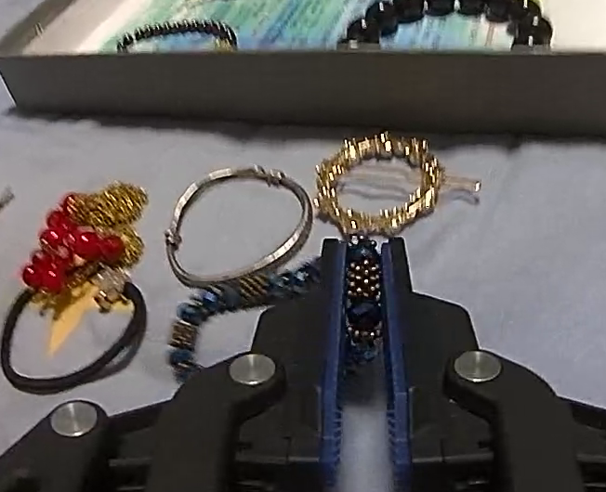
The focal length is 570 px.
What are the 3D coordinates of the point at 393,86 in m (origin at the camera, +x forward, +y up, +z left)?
(0.177, 0.051, -0.029)

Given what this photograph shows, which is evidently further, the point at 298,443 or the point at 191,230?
the point at 191,230

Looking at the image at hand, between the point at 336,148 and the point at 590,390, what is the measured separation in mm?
116

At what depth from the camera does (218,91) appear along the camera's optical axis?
0.20 m

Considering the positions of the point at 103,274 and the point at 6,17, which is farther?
the point at 6,17

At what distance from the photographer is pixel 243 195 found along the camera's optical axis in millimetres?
190

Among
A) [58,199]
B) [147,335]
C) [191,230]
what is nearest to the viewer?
[147,335]

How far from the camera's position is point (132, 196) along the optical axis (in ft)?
0.65

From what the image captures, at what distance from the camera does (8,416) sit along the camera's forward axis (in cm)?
15.9

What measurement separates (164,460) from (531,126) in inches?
5.97

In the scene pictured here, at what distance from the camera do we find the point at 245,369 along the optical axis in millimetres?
85

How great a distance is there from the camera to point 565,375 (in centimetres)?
12.0

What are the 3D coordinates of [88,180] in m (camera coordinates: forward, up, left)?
(0.213, 0.023, 0.084)

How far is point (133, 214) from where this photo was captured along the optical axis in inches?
7.60

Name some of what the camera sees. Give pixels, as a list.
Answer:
- blue bracelet (235, 299)

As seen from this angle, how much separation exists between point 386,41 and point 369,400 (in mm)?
158

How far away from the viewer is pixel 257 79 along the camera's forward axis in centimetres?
19.4

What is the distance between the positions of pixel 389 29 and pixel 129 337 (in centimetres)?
16.4
